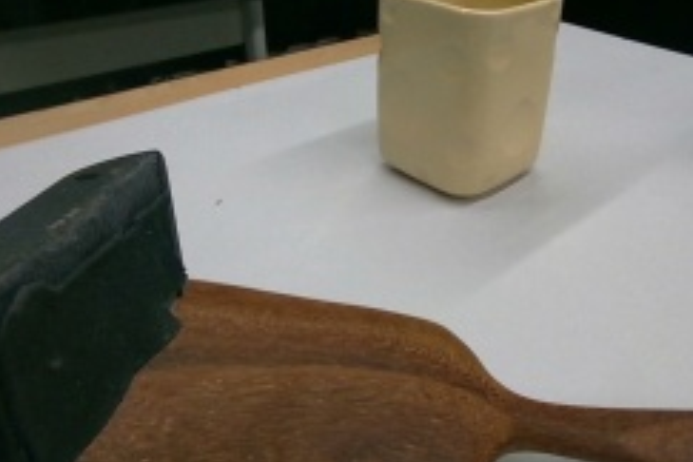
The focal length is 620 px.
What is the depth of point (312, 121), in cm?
45.1
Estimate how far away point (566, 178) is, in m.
0.39
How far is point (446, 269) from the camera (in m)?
0.30
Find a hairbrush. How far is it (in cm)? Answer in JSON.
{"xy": [406, 423], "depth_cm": 17.7}
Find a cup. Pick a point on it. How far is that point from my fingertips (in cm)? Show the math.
Where the fingertips would meet: at (466, 170), depth ≈ 10.8 cm
Cup: at (469, 78), depth ≈ 31.8 cm
Ahead = object depth - fingertip depth = 31.8 - 10.8 = 21.0 cm
Right of the fingertips ≈ 1.0 cm
Down from the fingertips ≈ -5.6 cm
Distance = √(ahead² + right² + down²) = √(21.0² + 1.0² + (-5.6)²) = 21.8 cm
